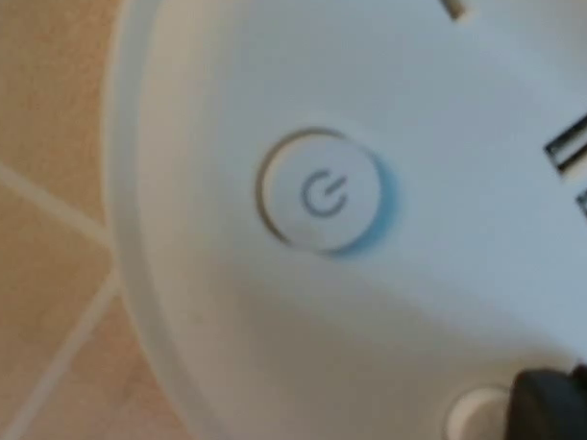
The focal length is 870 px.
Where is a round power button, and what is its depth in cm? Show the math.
Position in the image: (321, 186)
Edge pixels: (261, 180), (380, 204)
Size in pixels = sqrt((380 - 261)**2 + (204 - 180)**2) = 121 px
Real size ~ 1.6 cm
Distance = focal length * real size / size in pixels = 870 * 1.6 / 121 = 11.5 cm
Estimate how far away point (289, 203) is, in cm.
11.1
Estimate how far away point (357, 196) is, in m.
0.112
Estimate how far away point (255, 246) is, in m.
0.113
